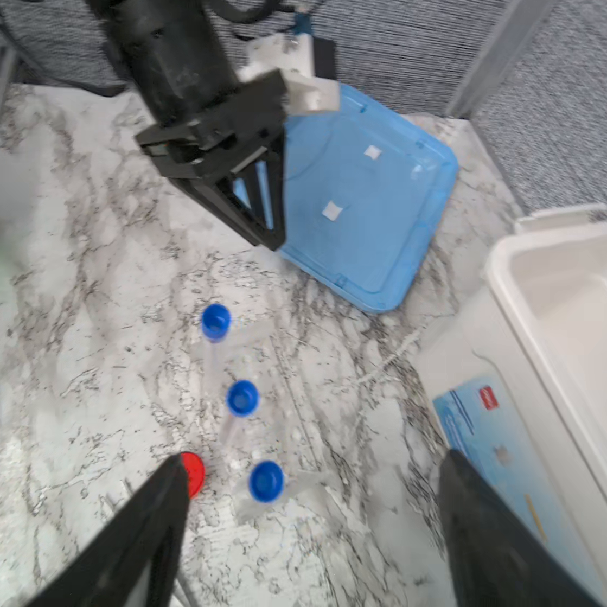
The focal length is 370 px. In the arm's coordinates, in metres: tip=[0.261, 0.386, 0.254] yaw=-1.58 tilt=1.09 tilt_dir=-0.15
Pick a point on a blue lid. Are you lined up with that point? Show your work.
Blue lid: pixel (267, 477)
Going straight down, the gripper lands at: (257, 500)
Error right in the picture ~ 0.004 m
Error up in the picture ~ 0.009 m
Picture right, in the arm's axes = (cos(yaw), sin(yaw)) = (cos(-1.58), sin(-1.58)) = (-0.009, -1.000)
Picture up, in the arm's axes = (-sin(yaw), cos(yaw)) = (1.000, -0.009)
Move = error right * picture right + error up * picture up = 0.004 * (-0.009, -1.000) + 0.009 * (1.000, -0.009) = (0.009, -0.004) m
New position = tip + move = (0.261, 0.386) + (0.009, -0.004) = (0.270, 0.382) m
Distance to move = sqrt(0.009**2 + (-0.004)**2) = 0.010 m
Lined up (within 0.02 m)? 0.010 < 0.02, so yes
